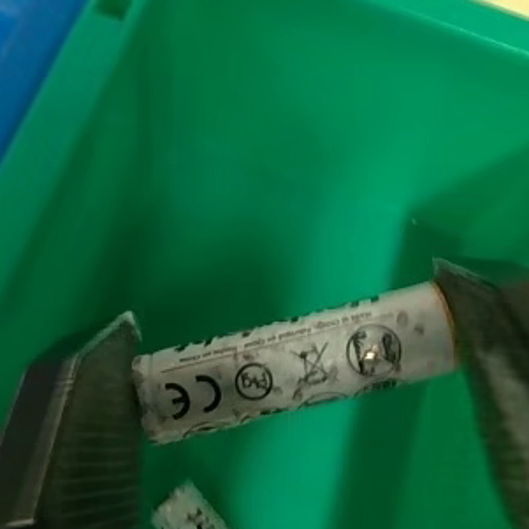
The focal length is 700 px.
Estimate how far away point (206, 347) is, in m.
0.102
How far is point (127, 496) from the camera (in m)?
0.084
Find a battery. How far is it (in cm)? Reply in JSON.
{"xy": [287, 350], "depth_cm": 10.1}
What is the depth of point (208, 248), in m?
0.192
